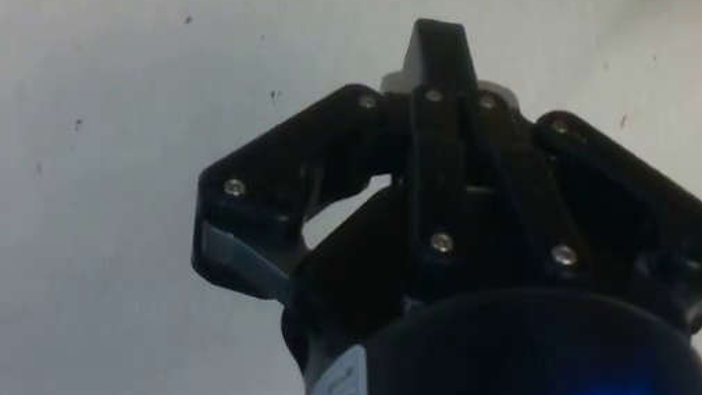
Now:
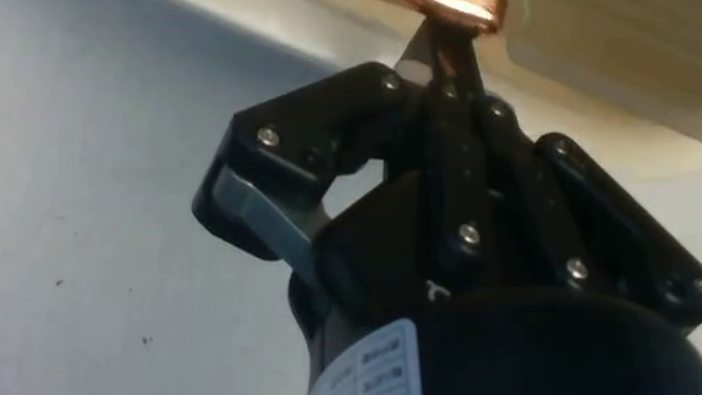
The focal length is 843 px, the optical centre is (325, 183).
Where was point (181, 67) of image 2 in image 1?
out of view
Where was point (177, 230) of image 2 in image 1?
out of view
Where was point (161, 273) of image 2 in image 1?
[298, 22]
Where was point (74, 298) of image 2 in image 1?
[202, 41]
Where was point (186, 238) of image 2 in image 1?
out of view
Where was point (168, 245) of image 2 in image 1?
out of view
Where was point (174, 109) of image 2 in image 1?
out of view
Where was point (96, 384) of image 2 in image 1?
[220, 135]
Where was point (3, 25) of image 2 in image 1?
out of view
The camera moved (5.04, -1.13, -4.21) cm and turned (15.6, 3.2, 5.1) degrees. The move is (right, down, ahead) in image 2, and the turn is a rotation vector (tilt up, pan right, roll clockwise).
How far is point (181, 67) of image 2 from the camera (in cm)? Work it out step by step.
In image 1: out of view, so can't triangulate
Depth by eye ≈ 44.0 cm
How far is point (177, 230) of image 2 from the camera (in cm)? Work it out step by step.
In image 1: out of view, so can't triangulate
Depth by eye ≈ 46.0 cm
